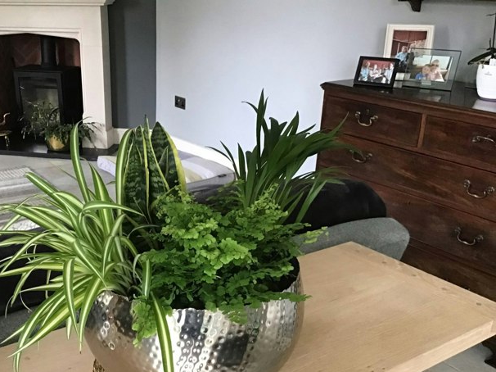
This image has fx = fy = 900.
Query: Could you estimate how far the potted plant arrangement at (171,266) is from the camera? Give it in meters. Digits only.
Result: 1.156
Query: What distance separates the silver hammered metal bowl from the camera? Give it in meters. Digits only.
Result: 1.169
